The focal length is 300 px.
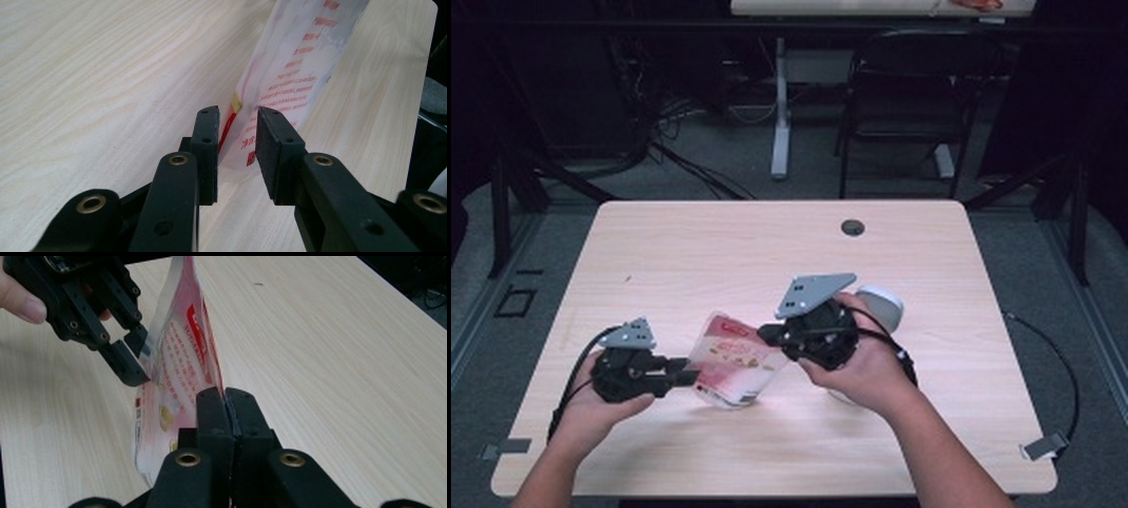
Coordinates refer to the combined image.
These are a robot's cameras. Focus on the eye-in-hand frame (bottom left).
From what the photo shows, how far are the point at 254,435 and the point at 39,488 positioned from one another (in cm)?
26.0

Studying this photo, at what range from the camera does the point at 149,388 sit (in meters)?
0.22

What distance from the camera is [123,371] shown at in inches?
8.90

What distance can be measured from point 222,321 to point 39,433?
0.866 ft

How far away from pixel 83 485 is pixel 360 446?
28.5cm

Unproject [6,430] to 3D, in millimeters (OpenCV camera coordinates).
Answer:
(-219, 48, 280)

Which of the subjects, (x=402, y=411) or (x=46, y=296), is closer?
(x=46, y=296)

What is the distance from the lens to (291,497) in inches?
2.40

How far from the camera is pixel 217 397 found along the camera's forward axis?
0.345 ft

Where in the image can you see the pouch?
(181, 332)

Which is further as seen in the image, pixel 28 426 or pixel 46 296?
pixel 28 426

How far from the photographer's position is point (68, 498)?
25.3 centimetres

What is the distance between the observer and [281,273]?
19.93 inches

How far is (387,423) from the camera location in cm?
35.6

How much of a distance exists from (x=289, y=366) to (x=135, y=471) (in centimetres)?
22.3

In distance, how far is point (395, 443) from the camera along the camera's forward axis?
0.34 m

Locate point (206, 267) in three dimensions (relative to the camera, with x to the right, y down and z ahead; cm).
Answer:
(-2.9, -18.4, 48.9)
